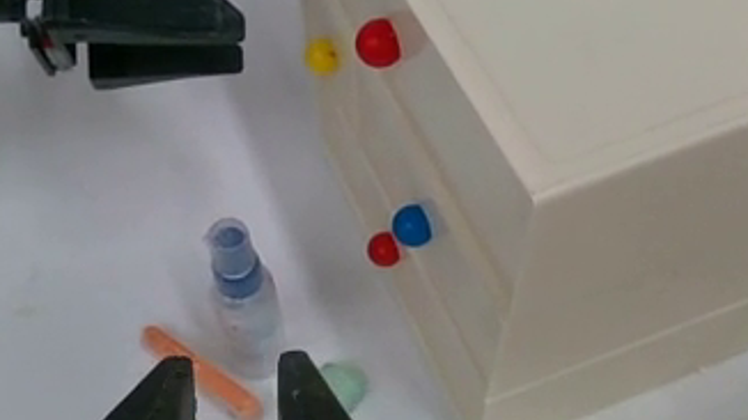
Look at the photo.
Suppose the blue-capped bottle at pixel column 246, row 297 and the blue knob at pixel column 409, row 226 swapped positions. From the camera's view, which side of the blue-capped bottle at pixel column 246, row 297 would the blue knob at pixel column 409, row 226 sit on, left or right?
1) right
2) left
2
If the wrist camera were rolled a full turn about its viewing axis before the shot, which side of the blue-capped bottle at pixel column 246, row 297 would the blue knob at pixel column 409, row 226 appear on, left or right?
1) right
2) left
1
